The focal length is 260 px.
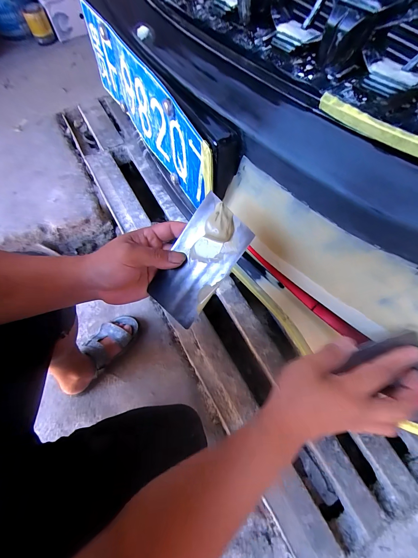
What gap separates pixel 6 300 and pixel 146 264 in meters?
0.172

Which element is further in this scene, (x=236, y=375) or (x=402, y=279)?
(x=236, y=375)

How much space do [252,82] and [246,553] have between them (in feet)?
2.795

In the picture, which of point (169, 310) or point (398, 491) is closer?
point (169, 310)

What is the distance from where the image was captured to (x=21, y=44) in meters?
1.284

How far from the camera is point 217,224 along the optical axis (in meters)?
0.267

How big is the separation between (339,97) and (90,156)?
44.54 inches

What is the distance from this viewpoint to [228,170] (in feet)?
1.041

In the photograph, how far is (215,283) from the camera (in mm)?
274

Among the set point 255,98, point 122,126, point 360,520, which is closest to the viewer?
point 255,98

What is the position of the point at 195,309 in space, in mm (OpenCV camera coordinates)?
(-15, 34, 283)

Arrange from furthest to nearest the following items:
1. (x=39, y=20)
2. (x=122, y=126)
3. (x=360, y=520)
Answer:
(x=39, y=20), (x=122, y=126), (x=360, y=520)

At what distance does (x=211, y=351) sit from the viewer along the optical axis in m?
0.744

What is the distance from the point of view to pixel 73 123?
3.878ft

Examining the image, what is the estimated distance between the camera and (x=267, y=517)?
1.957 ft

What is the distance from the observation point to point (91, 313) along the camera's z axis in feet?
2.646

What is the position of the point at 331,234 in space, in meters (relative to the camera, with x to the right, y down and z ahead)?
(0.123, -0.045, 0.257)

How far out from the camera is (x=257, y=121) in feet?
0.851

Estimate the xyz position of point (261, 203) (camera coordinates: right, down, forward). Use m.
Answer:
(0.064, -0.092, 0.314)

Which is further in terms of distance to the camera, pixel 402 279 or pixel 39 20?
pixel 39 20

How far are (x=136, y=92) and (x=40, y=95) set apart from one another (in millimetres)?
1184

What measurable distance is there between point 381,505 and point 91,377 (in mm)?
780
